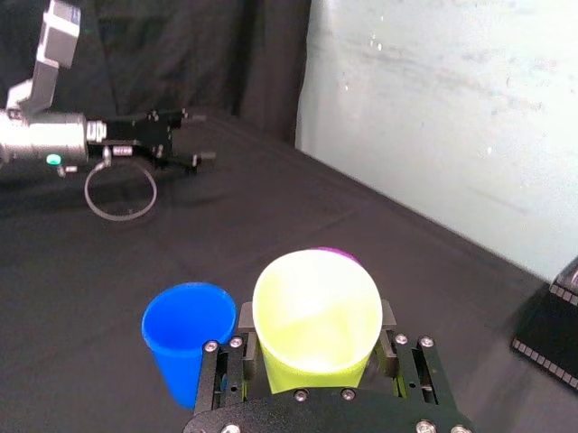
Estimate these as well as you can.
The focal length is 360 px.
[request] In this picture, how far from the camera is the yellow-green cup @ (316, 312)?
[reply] 189 mm
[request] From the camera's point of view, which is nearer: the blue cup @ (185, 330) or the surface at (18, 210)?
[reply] The blue cup @ (185, 330)
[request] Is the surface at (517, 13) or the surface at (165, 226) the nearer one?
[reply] The surface at (165, 226)
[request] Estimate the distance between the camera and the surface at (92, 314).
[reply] 344 mm
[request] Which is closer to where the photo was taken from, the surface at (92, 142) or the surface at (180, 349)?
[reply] The surface at (180, 349)
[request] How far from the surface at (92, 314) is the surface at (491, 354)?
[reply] 388 mm
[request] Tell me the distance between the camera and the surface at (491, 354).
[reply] 338 mm
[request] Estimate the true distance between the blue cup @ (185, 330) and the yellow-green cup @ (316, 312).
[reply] 145 mm
